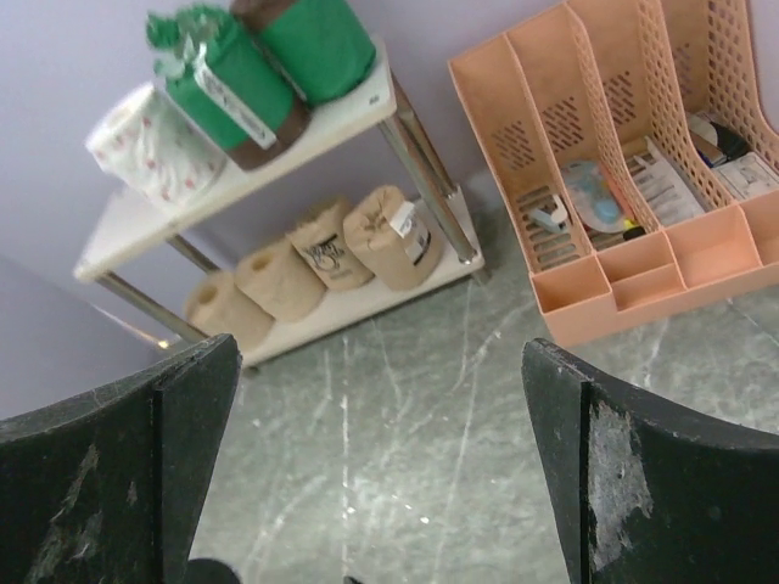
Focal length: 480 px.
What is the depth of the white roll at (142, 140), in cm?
55.2
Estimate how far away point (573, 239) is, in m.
0.713
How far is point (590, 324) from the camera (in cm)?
59.3
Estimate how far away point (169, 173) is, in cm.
57.2
